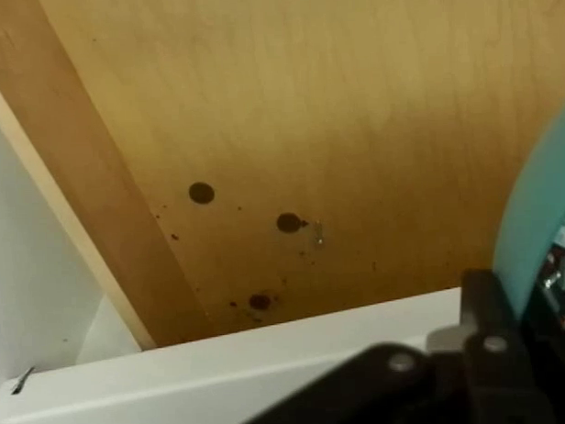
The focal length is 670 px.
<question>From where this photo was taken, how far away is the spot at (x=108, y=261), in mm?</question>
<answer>About 474 millimeters.</answer>
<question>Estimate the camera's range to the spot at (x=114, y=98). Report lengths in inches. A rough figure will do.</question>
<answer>Depth: 20 inches.</answer>
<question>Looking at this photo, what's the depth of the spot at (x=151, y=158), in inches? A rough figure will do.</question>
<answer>Somewhere near 21 inches.</answer>
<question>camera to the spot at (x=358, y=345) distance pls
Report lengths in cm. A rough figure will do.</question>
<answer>Around 40 centimeters.</answer>
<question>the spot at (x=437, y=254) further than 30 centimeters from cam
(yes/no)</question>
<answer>Yes.</answer>
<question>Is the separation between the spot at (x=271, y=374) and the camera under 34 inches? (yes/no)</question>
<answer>Yes.</answer>
